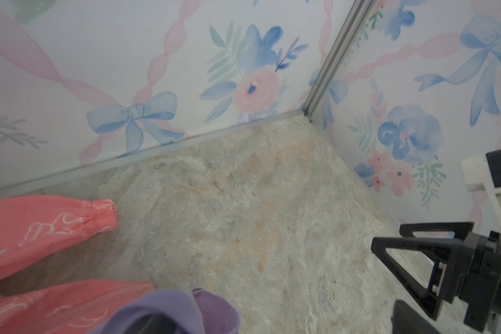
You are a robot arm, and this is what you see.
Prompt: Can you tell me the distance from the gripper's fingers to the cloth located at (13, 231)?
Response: 37.6 centimeters

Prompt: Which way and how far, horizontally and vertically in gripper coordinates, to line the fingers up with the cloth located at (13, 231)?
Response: 32.6 centimeters to the left / 8.7 centimeters down

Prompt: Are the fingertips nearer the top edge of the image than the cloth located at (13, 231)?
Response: no

